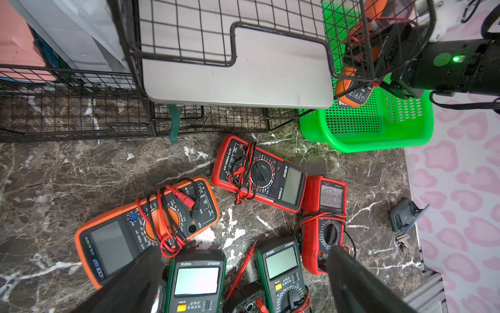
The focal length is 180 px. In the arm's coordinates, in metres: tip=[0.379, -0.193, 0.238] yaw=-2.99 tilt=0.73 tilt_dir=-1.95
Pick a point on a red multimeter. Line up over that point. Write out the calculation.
Red multimeter: pixel (247, 167)
Going straight down, the gripper lands at: (194, 211)
Error right in the image ≈ 0.088 m
Error up in the image ≈ 0.061 m
Image right, in the arm's axes = (cos(yaw), sin(yaw)) = (cos(-2.99), sin(-2.99)) = (-0.989, -0.151)
Image up, in the arm's axes = (-sin(yaw), cos(yaw)) = (0.151, -0.989)
Move = error right * image right + error up * image up = 0.088 * (-0.989, -0.151) + 0.061 * (0.151, -0.989) = (-0.078, -0.074) m
Target = tip + move = (0.379, -0.193) + (-0.078, -0.074) = (0.301, -0.267) m
Length of the move = sqrt((-0.078)^2 + (-0.074)^2) = 0.108 m
Lined up before moving (within 0.02 m)? 0.108 >= 0.02, so no
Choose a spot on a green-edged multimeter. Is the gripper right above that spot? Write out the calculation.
Green-edged multimeter: pixel (197, 273)
Going straight down, the gripper lands at: (194, 211)
Error right in the image ≈ 0.012 m
Error up in the image ≈ -0.090 m
Image right, in the arm's axes = (cos(yaw), sin(yaw)) = (cos(-2.99), sin(-2.99)) = (-0.989, -0.151)
Image up, in the arm's axes = (-sin(yaw), cos(yaw)) = (0.151, -0.989)
Move = error right * image right + error up * image up = 0.012 * (-0.989, -0.151) + (-0.090) * (0.151, -0.989) = (-0.025, 0.087) m
Target = tip + move = (0.379, -0.193) + (-0.025, 0.087) = (0.354, -0.106) m
Length of the move = sqrt((-0.025)^2 + 0.087^2) = 0.091 m
Lined up (within 0.02 m)? 0.091 >= 0.02, so no
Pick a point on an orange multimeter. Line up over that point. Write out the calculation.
Orange multimeter: pixel (117, 235)
Going straight down, the gripper lands at: (194, 211)
Error right in the image ≈ -0.093 m
Error up in the image ≈ -0.024 m
Image right, in the arm's axes = (cos(yaw), sin(yaw)) = (cos(-2.99), sin(-2.99)) = (-0.989, -0.151)
Image up, in the arm's axes = (-sin(yaw), cos(yaw)) = (0.151, -0.989)
Move = error right * image right + error up * image up = -0.093 * (-0.989, -0.151) + (-0.024) * (0.151, -0.989) = (0.088, 0.038) m
Target = tip + move = (0.379, -0.193) + (0.088, 0.038) = (0.467, -0.155) m
Length of the move = sqrt(0.088^2 + 0.038^2) = 0.096 m
Lined up before moving (within 0.02 m)? 0.096 >= 0.02, so no
